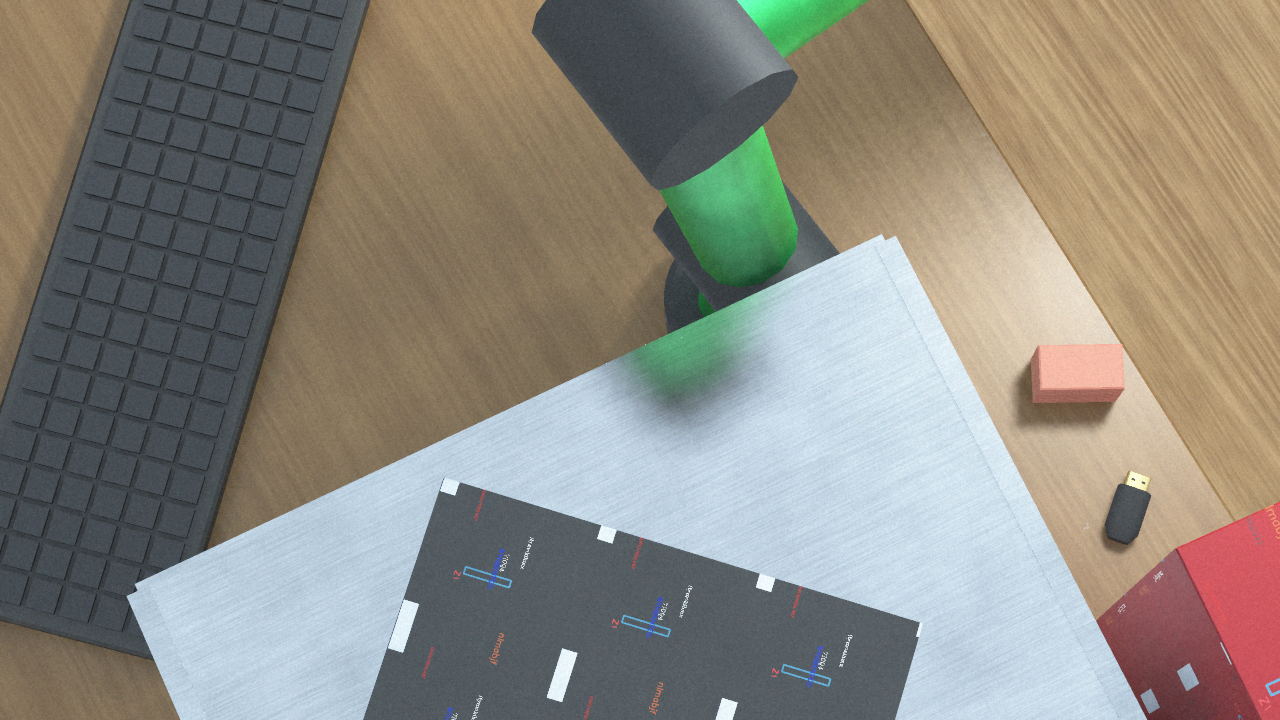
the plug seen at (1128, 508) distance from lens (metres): 1.4
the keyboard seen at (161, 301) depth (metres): 1.5
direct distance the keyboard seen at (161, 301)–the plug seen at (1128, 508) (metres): 0.5
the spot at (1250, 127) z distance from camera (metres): 2.3
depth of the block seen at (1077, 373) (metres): 1.4
